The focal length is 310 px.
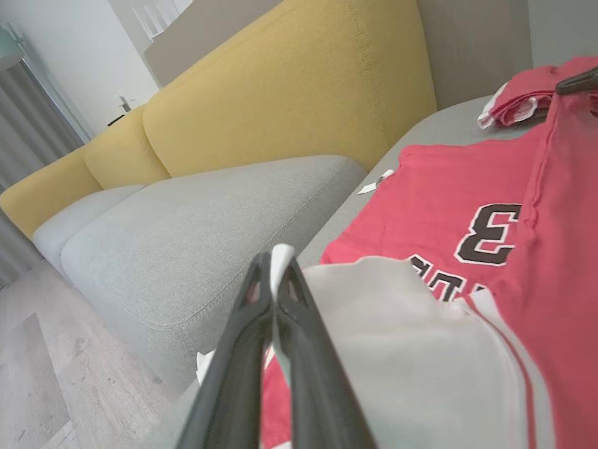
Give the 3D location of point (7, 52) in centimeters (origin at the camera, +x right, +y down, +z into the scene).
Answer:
(-212.1, -126.4, 199.1)

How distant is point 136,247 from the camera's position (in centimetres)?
64.4

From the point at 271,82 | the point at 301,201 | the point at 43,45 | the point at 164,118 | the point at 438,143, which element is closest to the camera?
the point at 438,143

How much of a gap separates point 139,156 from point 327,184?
1232 mm

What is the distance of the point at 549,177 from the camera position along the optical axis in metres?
0.249

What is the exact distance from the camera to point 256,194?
0.620m

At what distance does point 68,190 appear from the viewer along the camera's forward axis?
206.4 centimetres

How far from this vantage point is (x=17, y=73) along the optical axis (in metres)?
2.415

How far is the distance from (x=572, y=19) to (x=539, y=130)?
759mm

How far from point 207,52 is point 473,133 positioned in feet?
3.824

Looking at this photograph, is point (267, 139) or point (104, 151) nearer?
point (267, 139)

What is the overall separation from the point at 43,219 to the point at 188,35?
1.721 meters

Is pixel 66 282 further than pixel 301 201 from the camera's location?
Yes

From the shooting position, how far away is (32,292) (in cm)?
187.4

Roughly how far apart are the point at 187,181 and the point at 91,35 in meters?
1.355

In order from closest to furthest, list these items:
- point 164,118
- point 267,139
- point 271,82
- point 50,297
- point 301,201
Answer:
point 301,201, point 271,82, point 267,139, point 164,118, point 50,297

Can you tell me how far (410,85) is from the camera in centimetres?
71.2

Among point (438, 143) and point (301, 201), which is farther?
point (301, 201)

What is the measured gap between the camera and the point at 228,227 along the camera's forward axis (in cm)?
54.3

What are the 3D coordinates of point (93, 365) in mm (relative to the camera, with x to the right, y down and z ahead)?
(-702, 483, 947)

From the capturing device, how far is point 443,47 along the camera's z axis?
78.1 centimetres

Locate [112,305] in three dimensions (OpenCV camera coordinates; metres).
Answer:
(-0.368, 0.160, 0.561)

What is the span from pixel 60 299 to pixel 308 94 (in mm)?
1757
